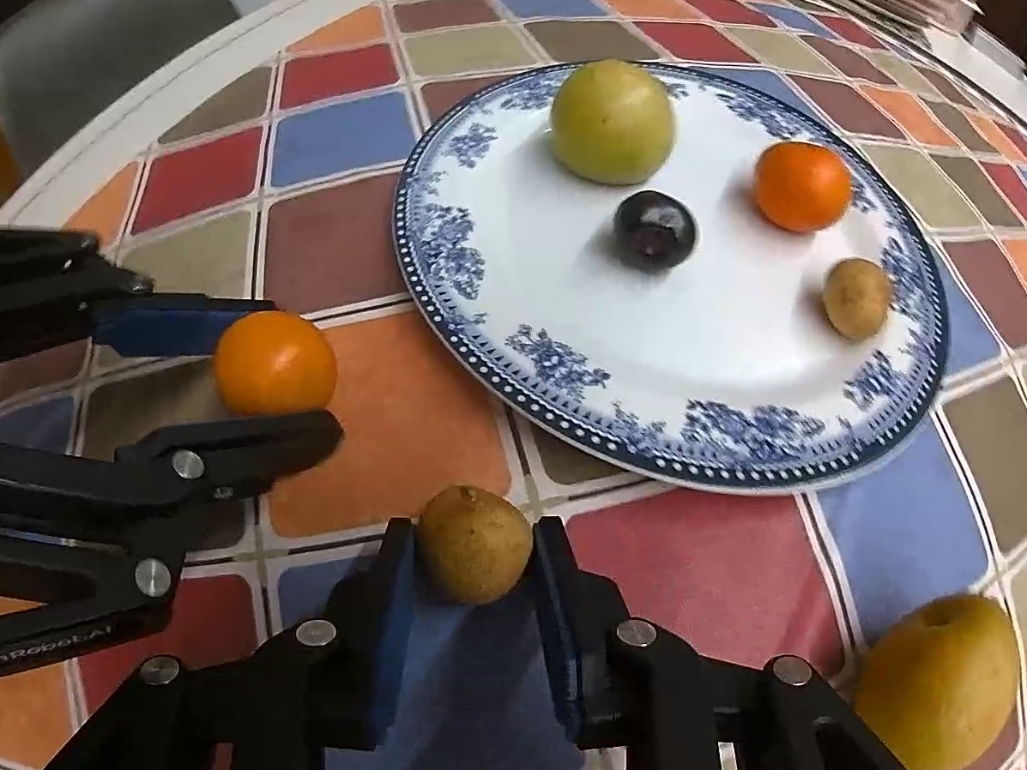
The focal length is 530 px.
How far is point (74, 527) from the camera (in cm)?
7.9
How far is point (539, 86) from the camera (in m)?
0.215
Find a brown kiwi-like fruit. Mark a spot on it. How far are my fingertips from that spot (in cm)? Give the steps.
Where the fingertips would meet: at (478, 538), depth ≈ 12.9 cm
Brown kiwi-like fruit: at (473, 538), depth ≈ 10.7 cm
Forward = object depth - fingertip depth = 10.7 - 12.9 = -2.2 cm
Right of the fingertips ≈ -0.1 cm
Down from the fingertips ≈ -0.6 cm
Distance = √(forward² + right² + down²) = √((-2.2)² + (-0.1)² + (-0.6)²) = 2.3 cm
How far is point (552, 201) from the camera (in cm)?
18.5
